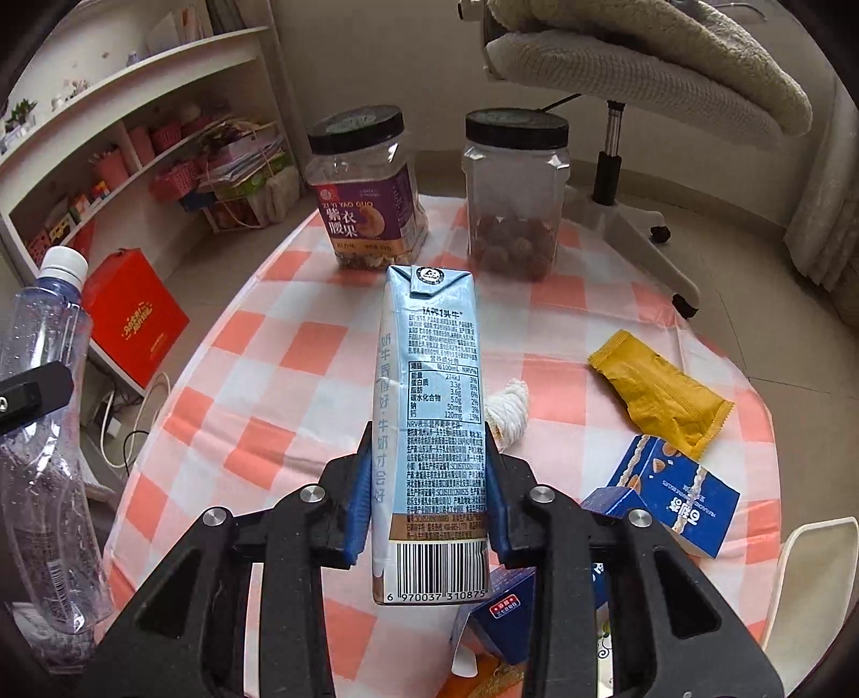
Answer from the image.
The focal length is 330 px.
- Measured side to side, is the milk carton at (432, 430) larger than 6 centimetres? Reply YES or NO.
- NO
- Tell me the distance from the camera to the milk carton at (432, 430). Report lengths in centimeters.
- 9.7 centimetres
